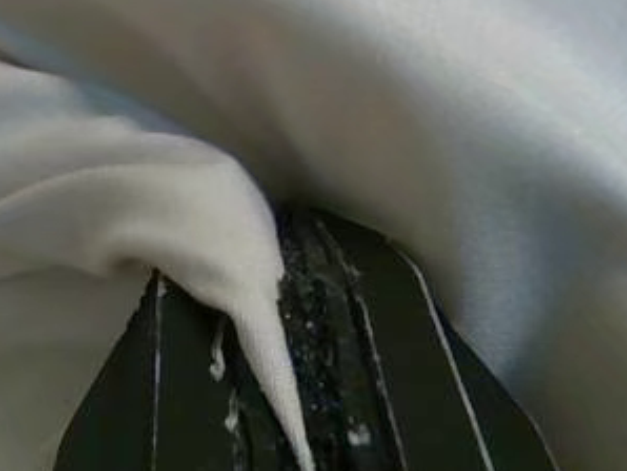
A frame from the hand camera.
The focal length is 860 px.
**how far pixel (320,320) from pixel (274,232)
Report lengths in cm. Leave out the unit.**
1.3

**Give me the depth of pixel (320,320). Report lengths in cm. Leave out the unit.**
7.3

**Tell me the distance from the camera to pixel (53,253). Report lengths in cm. Leave out the unit.**
9.5

**How far away does pixel (133,162) sit from the point where this was shot (cm)? Leave out the unit.**
8.7

**What distance is there between pixel (133,162) and pixel (53,253) (cm)? Leave out the unit.**
1.6

**Which is more close to camera, pixel (405,95) or pixel (57,95)?**
pixel (405,95)

**What's the camera depth reading for pixel (274,232) (cm)? Leave out the unit.**
8.3

**If you measured straight from pixel (592,287) to pixel (405,95) with a ruler, what would you get (cm)? Leave out the unit.**
2.3

